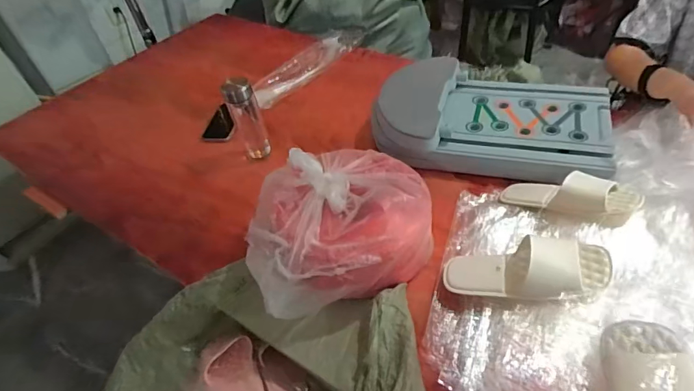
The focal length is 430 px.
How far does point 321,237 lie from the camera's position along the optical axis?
2.231ft

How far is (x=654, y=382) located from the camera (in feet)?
1.363

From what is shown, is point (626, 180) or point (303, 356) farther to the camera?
point (626, 180)

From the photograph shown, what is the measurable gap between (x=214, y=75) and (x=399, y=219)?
1.007 metres

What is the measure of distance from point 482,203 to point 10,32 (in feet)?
5.527

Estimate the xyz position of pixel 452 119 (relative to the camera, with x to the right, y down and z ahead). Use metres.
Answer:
(0.226, -0.160, 0.901)

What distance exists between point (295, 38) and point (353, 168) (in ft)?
2.818

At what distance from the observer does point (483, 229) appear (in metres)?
0.776

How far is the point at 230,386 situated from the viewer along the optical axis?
0.697 meters

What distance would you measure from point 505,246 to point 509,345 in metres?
0.198

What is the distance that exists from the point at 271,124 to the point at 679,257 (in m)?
0.870

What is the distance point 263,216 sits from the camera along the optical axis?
0.721m

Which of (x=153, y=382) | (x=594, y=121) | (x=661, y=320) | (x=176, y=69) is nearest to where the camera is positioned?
(x=661, y=320)

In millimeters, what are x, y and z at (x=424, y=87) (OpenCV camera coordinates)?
(181, -247, 985)

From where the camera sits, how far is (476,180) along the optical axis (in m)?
0.883

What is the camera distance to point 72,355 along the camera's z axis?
1.292 metres

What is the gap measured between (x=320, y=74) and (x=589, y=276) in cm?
89.2

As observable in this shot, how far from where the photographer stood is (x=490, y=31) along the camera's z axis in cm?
203.0

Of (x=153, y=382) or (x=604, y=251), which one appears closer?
(x=604, y=251)

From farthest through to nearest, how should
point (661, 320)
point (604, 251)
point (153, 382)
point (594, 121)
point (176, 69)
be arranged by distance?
point (176, 69)
point (594, 121)
point (153, 382)
point (604, 251)
point (661, 320)

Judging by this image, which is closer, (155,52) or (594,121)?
(594,121)

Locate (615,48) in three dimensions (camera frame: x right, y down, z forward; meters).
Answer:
(0.634, -0.346, 0.984)

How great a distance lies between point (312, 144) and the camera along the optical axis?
1060 mm
